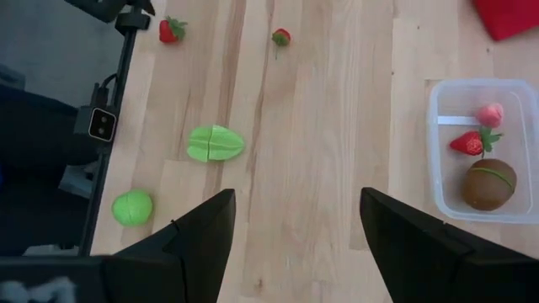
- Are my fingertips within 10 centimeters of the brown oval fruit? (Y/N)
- N.
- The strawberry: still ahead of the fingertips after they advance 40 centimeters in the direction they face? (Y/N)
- N.
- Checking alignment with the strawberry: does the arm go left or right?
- Right.
